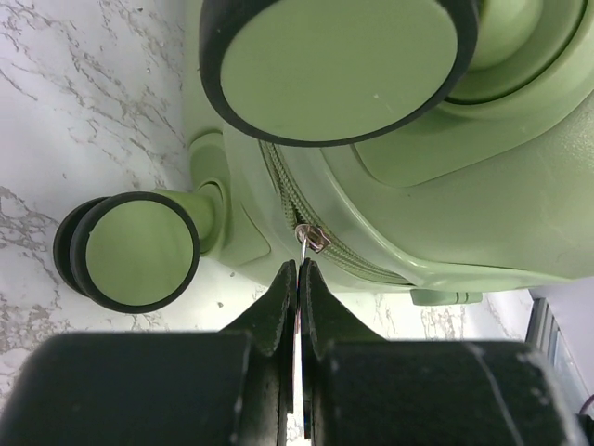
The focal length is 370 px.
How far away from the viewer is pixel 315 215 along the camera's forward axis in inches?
5.48

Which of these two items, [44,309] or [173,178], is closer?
[44,309]

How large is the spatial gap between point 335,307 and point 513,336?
23.87 inches

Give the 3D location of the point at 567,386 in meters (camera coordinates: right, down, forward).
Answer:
(0.513, 0.313, 0.696)

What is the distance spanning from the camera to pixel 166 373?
3.2 centimetres

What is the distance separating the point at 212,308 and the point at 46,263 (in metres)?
0.094

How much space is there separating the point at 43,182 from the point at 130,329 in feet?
0.292

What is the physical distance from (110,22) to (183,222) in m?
0.161

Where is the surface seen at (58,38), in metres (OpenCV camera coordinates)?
(-0.143, -0.109, 0.211)

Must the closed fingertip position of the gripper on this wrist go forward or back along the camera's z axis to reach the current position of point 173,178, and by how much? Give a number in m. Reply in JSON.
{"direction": "forward", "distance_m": 0.089}

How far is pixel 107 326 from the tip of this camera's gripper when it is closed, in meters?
0.113

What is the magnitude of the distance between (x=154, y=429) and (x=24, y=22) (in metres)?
0.257

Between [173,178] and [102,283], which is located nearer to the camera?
[102,283]

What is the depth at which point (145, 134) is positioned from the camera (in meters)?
0.233

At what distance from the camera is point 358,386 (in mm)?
31

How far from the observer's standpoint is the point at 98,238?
0.146 meters

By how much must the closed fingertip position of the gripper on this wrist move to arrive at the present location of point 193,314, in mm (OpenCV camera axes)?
(-65, 37, 73)

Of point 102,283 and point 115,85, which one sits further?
point 115,85

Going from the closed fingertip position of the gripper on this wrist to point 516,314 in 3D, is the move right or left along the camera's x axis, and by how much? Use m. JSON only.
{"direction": "right", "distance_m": 0.369}

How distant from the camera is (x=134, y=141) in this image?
0.741 ft

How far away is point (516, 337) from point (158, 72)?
63.4 cm

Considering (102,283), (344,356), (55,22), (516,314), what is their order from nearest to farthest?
1. (344,356)
2. (102,283)
3. (55,22)
4. (516,314)

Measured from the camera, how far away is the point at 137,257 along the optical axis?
6.17 inches

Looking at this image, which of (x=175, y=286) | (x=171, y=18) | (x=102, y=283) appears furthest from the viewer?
(x=171, y=18)

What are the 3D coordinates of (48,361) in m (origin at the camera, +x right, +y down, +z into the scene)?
(-0.023, 0.013, 0.033)

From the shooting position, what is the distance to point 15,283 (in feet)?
0.548

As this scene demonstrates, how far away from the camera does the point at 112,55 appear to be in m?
0.232
